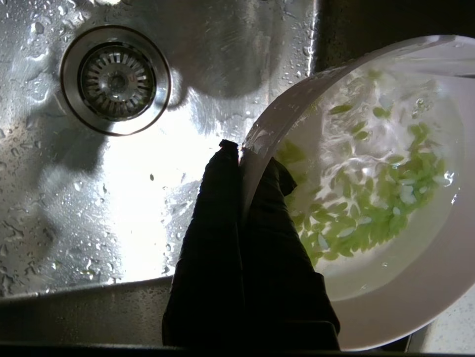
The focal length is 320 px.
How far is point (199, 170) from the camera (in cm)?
41.3
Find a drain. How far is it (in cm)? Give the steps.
Pixel: (114, 68)
Opposite edges: (83, 34), (147, 127)
Apparent size = sqrt((147 - 83)^2 + (127 - 34)^2) = 113 px
True size ≈ 11.7 cm
Depth = focal length * true size / apparent size = 320 * 11.7 / 113 = 33.1 cm
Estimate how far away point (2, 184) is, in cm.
37.0
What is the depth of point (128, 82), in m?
0.360
